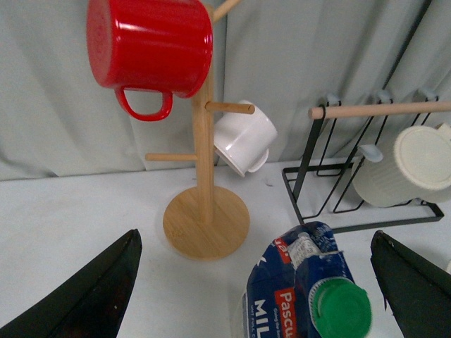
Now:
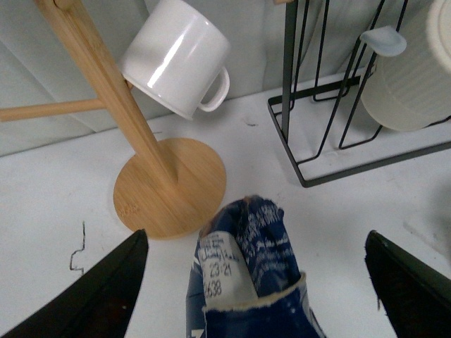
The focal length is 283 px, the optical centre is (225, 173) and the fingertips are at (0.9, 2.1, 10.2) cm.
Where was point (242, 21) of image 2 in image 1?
[279, 116]
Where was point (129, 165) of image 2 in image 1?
[176, 200]
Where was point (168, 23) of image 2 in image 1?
[245, 116]
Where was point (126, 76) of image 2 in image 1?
[214, 142]
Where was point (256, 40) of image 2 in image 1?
[285, 129]
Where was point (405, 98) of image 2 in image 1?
[380, 185]
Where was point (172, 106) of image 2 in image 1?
[237, 166]
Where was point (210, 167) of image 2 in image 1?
[239, 212]
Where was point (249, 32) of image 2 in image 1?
[282, 123]
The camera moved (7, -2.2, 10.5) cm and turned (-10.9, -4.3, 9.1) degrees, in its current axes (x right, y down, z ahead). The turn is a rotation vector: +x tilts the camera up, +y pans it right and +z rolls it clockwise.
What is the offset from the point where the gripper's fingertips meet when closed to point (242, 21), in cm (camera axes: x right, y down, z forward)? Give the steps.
In image 1: (279, 116)
Lens distortion: small
Without the rotation = (279, 116) rotated by (10.9, 4.3, -9.1) degrees = (290, 45)
Disparity in x = 290 - 242 = 48 px
Pixels from centre = 290 - 225 = 65 px
Depth = (focal length * move right - pixels from centre * move ahead) / disparity = (283 * 7 - 65 * 10.5) / 48 = (1981 - 682.5) / 48 = 1298.5 / 48 = 27.1 cm
Right of the camera ~ 1.7 cm
Down from the camera ~ -14.7 cm
Offset = (right, down, depth) - fingertips = (1.7, -14.7, 27.1) - (0.9, 2.1, 10.2) = (0.8, -16.8, 16.9) cm
Between the fingers? no
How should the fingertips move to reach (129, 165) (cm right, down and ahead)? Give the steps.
In image 1: (176, 200)
Lens distortion: small
Without the rotation = (176, 200) rotated by (10.9, 4.3, -9.1) degrees = (198, 152)
Disparity in x = 198 - 129 = 69 px
Pixels from centre = 198 - 225 = -27 px
Depth = (focal length * move right - pixels from centre * move ahead) / disparity = (283 * 7 - (-27) * 10.5) / 69 = (1981 - (-283.5)) / 69 = 2264.5 / 69 = 32.8 cm
Right of the camera = (x - centre x) * depth / focal length = (129 - 225) * 32.8 / 283 = -11.1 cm
Down from the camera = (y - centre y) * depth / focal length = (165 - 173) * 32.8 / 283 = -0.9 cm
Offset = (right, down, depth) - fingertips = (-11.1, -0.9, 32.8) - (0.9, 2.1, 10.2) = (-12.0, -3.0, 22.6) cm
Between the fingers? no
